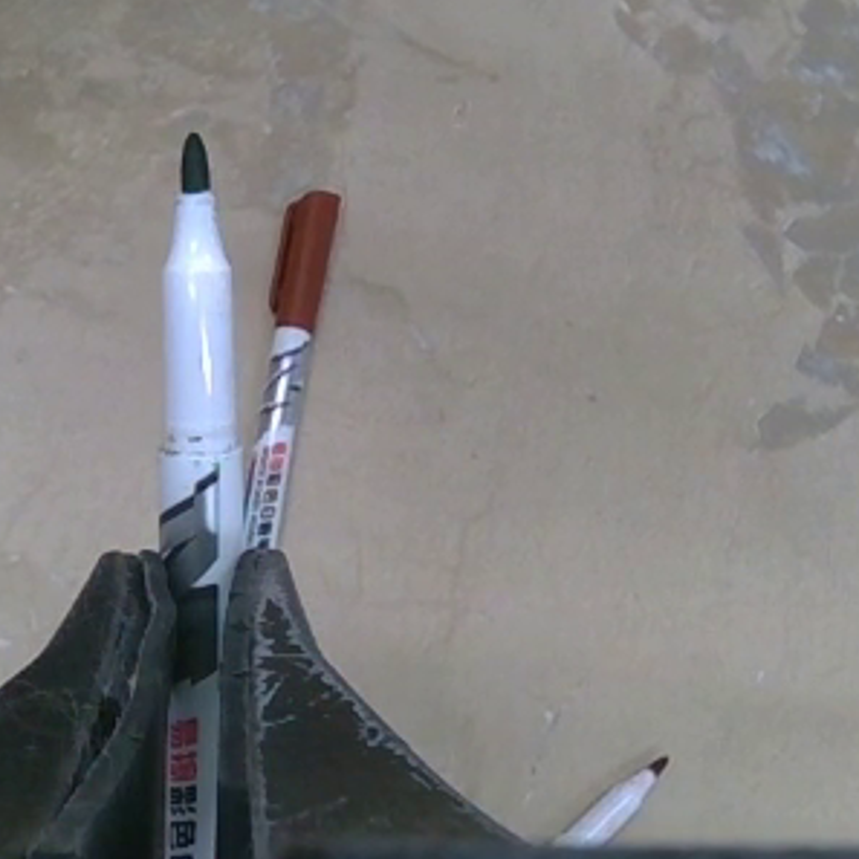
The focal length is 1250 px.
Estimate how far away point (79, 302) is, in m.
0.341
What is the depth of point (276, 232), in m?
0.356
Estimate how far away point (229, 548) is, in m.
0.140
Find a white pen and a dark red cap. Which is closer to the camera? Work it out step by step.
White pen: pixel (198, 287), depth ≈ 14.3 cm
Dark red cap: pixel (302, 253), depth ≈ 35.0 cm
Compare the depths: 14.3 < 35.0
Closer to the camera: white pen
